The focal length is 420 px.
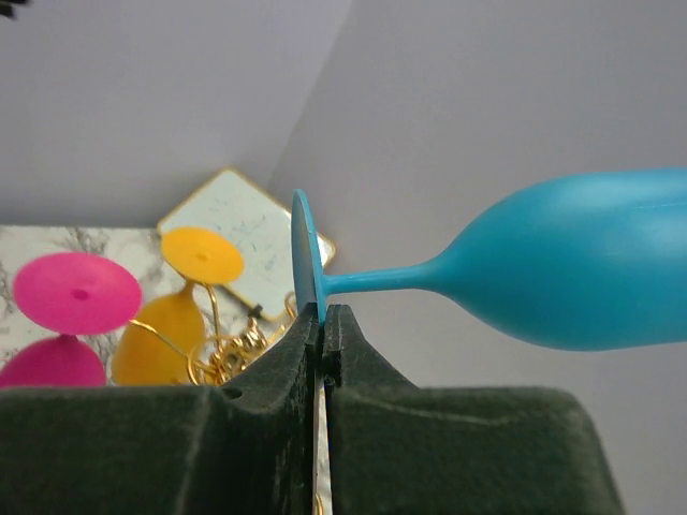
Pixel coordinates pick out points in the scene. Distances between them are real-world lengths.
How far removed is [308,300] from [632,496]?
0.623 m

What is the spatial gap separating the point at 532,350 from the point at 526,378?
4.5 cm

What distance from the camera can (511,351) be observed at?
0.642m

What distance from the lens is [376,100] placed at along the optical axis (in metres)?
0.791

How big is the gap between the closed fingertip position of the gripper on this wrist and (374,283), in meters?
0.023

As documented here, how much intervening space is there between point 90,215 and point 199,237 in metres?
0.525

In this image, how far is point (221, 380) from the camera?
0.975 feet

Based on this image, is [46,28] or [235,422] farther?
[46,28]

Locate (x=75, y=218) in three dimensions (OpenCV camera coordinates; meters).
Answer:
(-0.496, -0.076, 0.769)

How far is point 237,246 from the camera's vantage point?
0.824m

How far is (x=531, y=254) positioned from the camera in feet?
0.504

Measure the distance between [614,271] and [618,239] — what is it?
0.012 meters

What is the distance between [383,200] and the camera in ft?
2.591

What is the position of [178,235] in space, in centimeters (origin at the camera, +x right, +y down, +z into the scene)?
(-14.9, -2.1, 37.7)

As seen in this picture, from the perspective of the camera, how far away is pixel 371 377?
8.3cm

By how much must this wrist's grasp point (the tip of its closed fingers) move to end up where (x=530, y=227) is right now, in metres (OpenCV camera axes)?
(0.075, -0.030, 0.007)

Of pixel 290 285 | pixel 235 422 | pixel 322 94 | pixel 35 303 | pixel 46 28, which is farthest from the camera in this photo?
pixel 322 94

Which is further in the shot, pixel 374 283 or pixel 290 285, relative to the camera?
pixel 290 285

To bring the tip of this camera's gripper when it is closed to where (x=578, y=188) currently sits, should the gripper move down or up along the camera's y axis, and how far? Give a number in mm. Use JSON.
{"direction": "up", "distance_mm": 45}

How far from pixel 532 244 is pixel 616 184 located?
1.66 inches

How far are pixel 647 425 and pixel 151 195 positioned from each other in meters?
0.893

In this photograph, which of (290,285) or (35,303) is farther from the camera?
(290,285)

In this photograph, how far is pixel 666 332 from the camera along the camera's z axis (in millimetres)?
160

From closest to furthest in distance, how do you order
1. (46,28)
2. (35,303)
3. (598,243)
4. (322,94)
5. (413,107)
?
1. (598,243)
2. (35,303)
3. (46,28)
4. (413,107)
5. (322,94)

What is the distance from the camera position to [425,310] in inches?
29.07

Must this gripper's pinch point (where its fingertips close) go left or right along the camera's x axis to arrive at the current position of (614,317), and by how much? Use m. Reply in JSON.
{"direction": "right", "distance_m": 0.105}

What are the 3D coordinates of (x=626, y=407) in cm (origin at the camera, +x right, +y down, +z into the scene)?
(36.7, 19.3, 54.5)
